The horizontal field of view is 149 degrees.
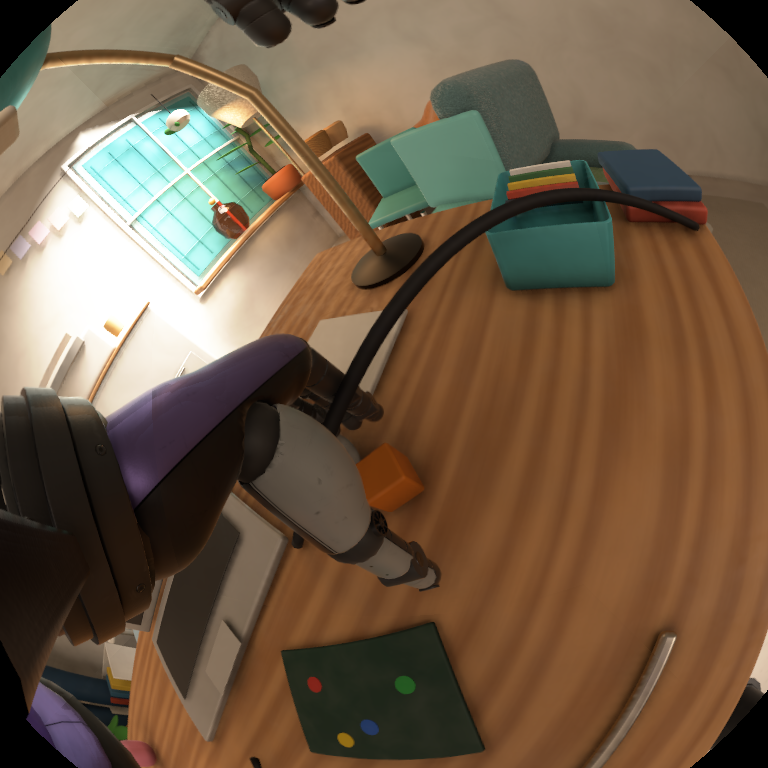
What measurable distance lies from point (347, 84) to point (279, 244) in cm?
174.0

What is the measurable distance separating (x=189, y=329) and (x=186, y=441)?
2583 mm

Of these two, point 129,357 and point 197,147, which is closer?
point 129,357

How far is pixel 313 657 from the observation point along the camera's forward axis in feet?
0.759

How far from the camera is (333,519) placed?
0.432 ft

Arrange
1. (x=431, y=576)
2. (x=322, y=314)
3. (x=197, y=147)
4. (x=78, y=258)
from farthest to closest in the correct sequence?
(x=197, y=147) → (x=78, y=258) → (x=322, y=314) → (x=431, y=576)

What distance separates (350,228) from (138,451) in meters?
2.535

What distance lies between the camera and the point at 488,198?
3.533 ft

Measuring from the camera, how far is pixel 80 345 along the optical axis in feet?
3.560

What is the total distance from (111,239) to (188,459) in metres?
2.714

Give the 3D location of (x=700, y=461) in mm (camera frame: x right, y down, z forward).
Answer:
(286, 70, 149)

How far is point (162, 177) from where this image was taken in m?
1.584

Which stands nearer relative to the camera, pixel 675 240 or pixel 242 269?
pixel 675 240

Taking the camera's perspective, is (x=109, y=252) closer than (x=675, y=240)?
No

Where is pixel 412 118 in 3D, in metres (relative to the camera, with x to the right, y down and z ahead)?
(0.234, -2.184, 1.736)

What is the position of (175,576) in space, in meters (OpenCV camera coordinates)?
(-0.429, 0.396, 0.410)

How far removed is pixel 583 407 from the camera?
25.0 cm

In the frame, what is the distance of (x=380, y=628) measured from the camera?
232 mm

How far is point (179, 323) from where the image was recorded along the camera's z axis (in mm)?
2005

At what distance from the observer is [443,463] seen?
1.004ft

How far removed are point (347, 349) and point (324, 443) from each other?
370mm

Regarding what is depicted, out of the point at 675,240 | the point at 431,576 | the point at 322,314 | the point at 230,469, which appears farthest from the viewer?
the point at 322,314

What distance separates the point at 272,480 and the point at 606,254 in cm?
38.8
